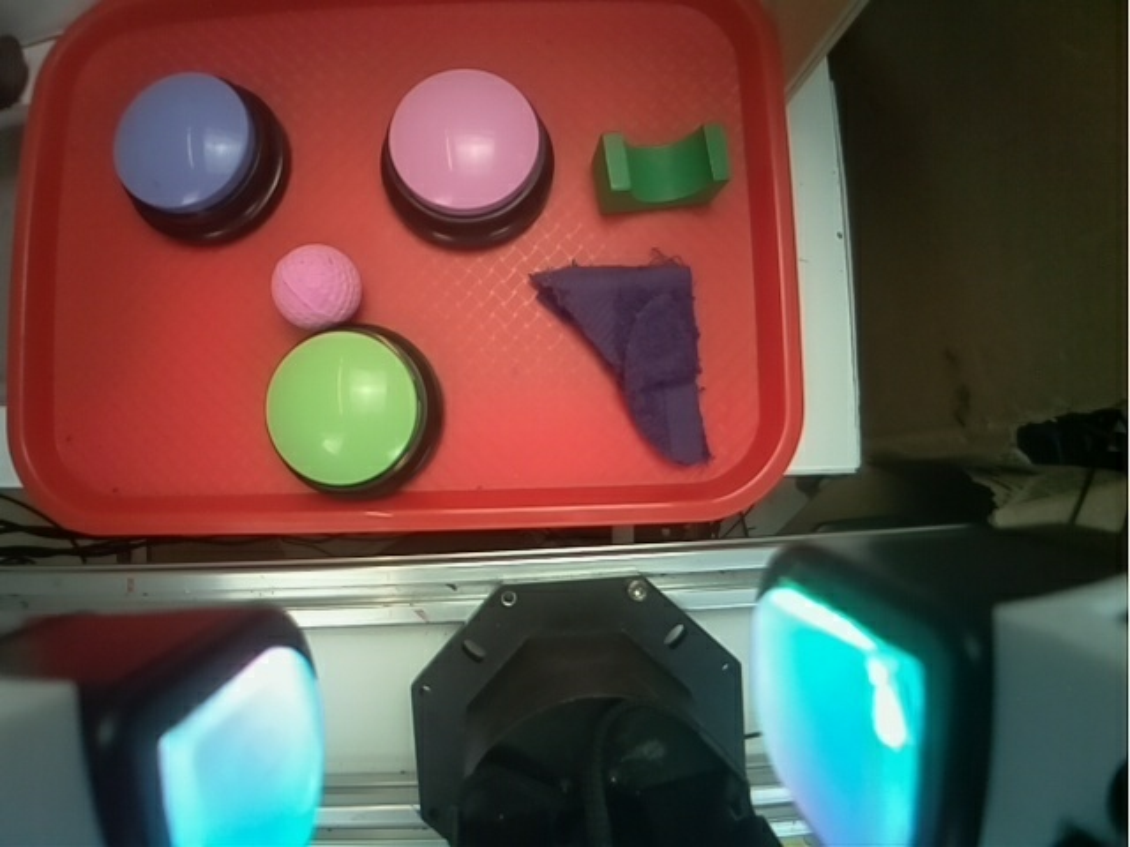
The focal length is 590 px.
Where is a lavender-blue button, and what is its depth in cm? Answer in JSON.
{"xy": [186, 143], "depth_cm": 25.6}
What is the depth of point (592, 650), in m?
0.23
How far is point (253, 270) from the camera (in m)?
0.29
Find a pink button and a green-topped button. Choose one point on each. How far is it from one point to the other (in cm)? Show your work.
Pink button: at (463, 143), depth ≈ 26.0 cm
Green-topped button: at (348, 406), depth ≈ 25.8 cm
Gap across the image ≈ 12.9 cm
Depth gap = 26.0 - 25.8 = 0.2 cm
Total distance = √(gap across the image² + depth gap²) = √(12.9² + 0.2²) = 12.9 cm
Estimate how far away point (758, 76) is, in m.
0.29
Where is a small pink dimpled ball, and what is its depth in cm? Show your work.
Position in the image: (320, 288)
Edges: (271, 287), (361, 287)
Size in pixels = 361 - 271 = 90 px
Real size ≈ 4.0 cm
Distance from the camera = focal length · real size / size in pixels = 590 · 4.0 / 90 = 26.2 cm
